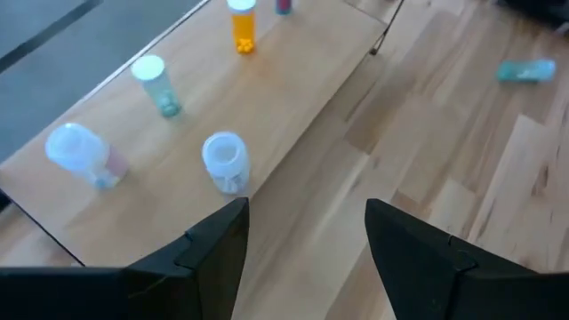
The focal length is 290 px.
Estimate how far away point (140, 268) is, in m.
0.056
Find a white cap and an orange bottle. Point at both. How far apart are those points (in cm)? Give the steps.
White cap: pixel (147, 68), depth ≈ 23.3 cm
Orange bottle: pixel (240, 16), depth ≈ 28.0 cm
Difference in the image plane ≈ 9.5 cm
Depth difference = 28.0 − 23.3 = 4.7 cm
Total distance = √(difference in the image plane² + depth difference²) = √(9.5² + 4.7²) = 10.6 cm
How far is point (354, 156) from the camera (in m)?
0.331
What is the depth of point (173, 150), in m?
0.268
